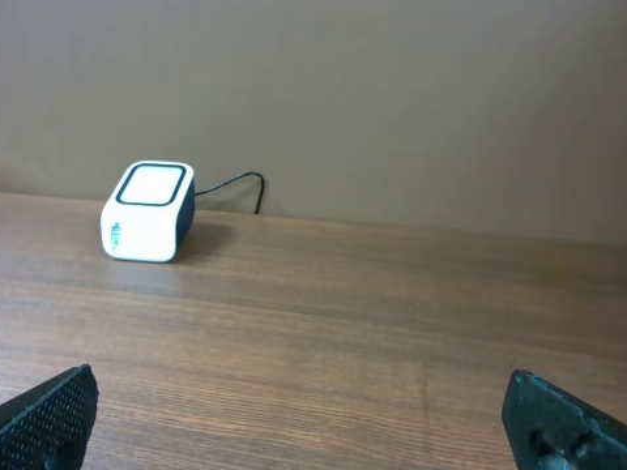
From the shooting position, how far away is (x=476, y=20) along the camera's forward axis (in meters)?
0.503

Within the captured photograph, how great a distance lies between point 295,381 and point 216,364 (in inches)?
2.71

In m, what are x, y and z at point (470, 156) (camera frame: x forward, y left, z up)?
(0.575, -0.211, 0.106)

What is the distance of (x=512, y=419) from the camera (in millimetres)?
93

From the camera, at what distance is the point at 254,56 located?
0.545 m

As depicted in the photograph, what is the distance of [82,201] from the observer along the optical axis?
645 millimetres

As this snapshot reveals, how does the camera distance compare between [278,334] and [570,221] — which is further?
[570,221]

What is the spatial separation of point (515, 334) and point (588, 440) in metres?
0.379

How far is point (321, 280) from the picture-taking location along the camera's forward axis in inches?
18.95

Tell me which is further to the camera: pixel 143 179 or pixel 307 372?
pixel 143 179

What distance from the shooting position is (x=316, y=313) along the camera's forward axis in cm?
42.5

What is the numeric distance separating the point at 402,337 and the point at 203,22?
45.1cm

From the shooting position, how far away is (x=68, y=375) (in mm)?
84

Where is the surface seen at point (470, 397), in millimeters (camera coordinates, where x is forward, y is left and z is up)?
(338, -124, -129)

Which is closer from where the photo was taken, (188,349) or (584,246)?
(188,349)

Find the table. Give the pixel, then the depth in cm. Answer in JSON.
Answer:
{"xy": [305, 424], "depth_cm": 30.5}

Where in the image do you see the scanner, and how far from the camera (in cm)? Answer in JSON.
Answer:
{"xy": [148, 208], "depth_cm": 48.2}

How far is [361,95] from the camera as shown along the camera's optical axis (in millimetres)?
554

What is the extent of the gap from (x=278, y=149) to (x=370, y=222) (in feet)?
0.563
